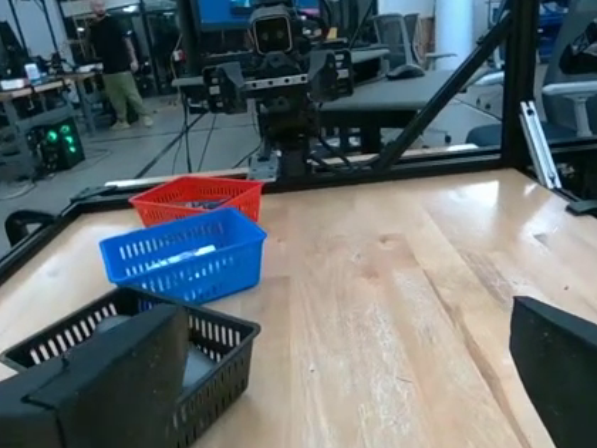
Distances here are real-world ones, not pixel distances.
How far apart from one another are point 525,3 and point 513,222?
33.4 cm

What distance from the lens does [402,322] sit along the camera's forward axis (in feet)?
1.309

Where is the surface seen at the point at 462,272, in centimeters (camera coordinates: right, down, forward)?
(16.7, 4.9, 46.4)

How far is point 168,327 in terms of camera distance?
0.092 meters

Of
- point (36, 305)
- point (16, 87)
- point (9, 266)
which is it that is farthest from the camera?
point (16, 87)

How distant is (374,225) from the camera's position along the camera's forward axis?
0.599 metres

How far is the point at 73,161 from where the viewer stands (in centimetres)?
468.5

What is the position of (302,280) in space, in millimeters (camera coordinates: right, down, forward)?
(4, 60, 484)

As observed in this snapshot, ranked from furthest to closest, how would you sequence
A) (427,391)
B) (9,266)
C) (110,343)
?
1. (9,266)
2. (427,391)
3. (110,343)

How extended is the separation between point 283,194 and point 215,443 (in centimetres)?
49.3

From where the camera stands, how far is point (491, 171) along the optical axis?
75.1 cm

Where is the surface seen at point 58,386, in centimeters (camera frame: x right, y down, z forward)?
(-3.4, 2.3, 6.5)

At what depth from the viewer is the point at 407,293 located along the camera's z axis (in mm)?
442

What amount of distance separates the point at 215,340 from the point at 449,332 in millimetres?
192

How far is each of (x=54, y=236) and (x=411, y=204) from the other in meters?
0.520

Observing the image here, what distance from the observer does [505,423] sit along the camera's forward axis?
288mm

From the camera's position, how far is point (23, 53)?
453.0 cm

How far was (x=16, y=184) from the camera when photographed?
430.8 centimetres

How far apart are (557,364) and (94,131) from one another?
6168 millimetres

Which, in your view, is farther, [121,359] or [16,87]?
[16,87]

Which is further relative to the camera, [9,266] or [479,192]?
[479,192]

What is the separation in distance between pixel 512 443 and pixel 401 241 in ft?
0.965

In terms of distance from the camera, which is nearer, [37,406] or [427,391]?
[37,406]
